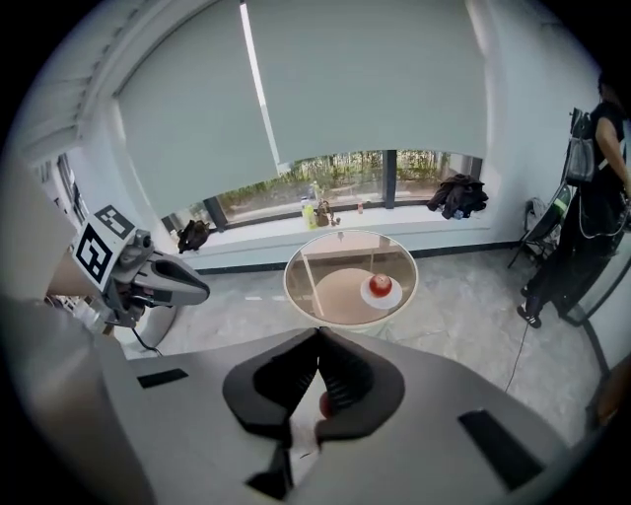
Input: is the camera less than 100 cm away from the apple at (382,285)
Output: Yes.
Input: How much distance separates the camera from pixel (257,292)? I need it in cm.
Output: 132.3 cm.
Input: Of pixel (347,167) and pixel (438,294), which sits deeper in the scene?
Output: Pixel (347,167).
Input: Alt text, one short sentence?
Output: A robot gripper faces a small table by a window with lowered blinds, while a person stands at the right.
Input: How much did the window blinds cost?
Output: Can't tell from the photo.
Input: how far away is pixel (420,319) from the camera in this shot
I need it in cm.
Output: 86.8 cm.
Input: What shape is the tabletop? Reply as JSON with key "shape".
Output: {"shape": "round"}
